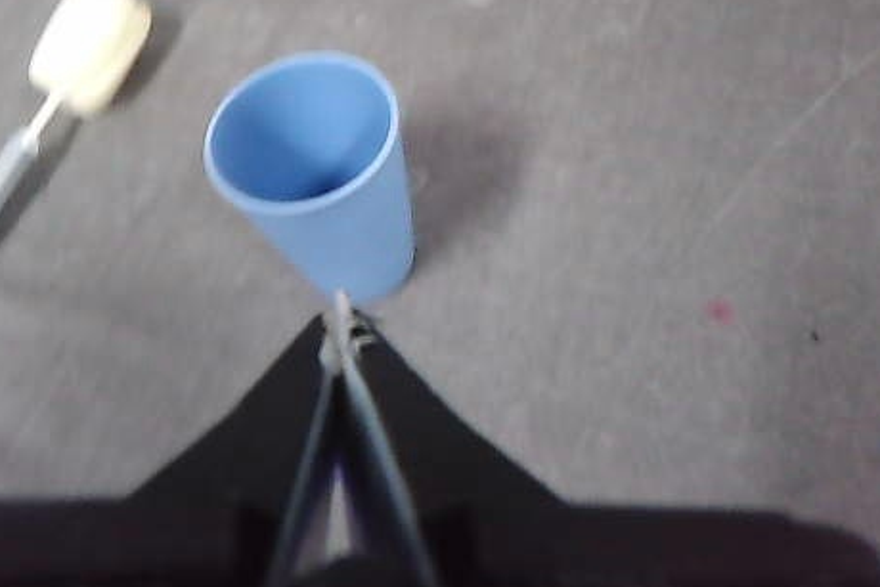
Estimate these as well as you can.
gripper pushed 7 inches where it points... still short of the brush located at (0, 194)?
yes
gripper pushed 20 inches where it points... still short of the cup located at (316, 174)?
no
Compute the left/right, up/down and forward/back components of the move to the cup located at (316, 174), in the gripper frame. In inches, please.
left 0.4 inches; down 3.2 inches; forward 10.7 inches
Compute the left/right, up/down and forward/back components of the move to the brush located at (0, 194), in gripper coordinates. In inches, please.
left 7.9 inches; down 5.0 inches; forward 14.1 inches
